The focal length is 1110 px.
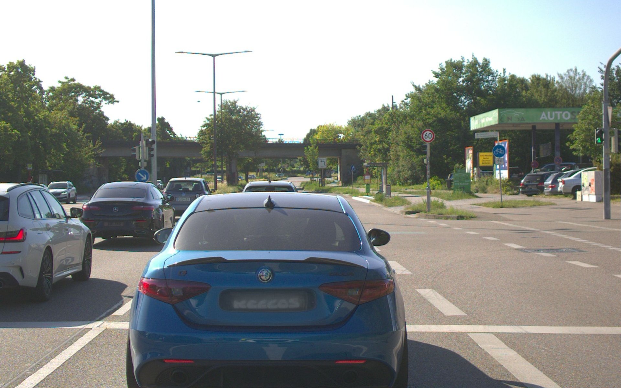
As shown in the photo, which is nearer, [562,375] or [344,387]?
[344,387]

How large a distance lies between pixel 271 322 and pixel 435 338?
4.56 metres

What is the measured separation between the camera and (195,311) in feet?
21.3

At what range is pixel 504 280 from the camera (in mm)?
16771

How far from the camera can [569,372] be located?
8.91 meters

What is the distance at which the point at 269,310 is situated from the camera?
647cm

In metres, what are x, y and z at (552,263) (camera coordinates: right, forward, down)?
(4.43, 20.08, 1.32)

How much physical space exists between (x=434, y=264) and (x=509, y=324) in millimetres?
7818

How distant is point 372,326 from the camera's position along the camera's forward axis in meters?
6.52

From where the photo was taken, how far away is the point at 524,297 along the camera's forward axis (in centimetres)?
1431

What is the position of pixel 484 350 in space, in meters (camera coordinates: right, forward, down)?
(1.58, 9.95, 1.43)

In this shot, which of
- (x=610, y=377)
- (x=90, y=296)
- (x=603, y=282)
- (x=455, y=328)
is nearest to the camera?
(x=610, y=377)

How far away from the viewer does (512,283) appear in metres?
16.3

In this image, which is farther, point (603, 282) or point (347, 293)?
point (603, 282)

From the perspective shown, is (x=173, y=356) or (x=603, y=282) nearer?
(x=173, y=356)

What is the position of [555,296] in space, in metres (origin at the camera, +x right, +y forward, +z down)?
(3.23, 14.49, 1.39)

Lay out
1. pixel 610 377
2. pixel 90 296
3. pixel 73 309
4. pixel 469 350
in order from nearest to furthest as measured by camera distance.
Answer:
pixel 610 377 → pixel 469 350 → pixel 73 309 → pixel 90 296

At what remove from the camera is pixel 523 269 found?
61.4ft

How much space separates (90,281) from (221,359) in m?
9.80

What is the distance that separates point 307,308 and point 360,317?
32 centimetres

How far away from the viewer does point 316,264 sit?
6.59m

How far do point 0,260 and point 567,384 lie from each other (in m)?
6.55

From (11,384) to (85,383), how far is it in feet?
1.74
